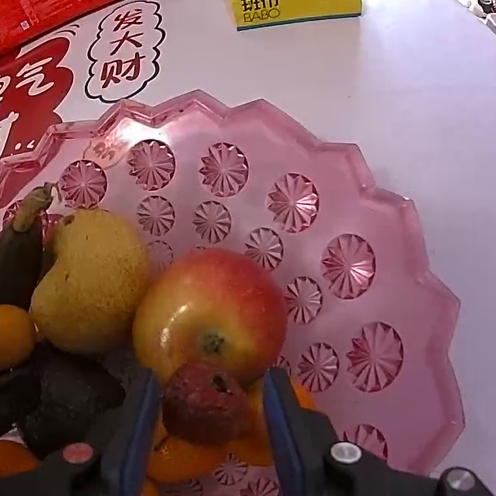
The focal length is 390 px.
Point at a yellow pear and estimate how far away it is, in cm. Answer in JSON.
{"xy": [93, 284], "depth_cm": 16.3}
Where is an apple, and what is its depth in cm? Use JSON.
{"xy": [215, 316], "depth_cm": 15.0}
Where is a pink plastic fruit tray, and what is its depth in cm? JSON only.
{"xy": [401, 284], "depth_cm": 14.6}
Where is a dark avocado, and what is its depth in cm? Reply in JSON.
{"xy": [67, 399], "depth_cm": 15.6}
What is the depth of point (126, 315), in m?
0.171
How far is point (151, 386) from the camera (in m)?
0.112
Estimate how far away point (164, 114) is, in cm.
20.4
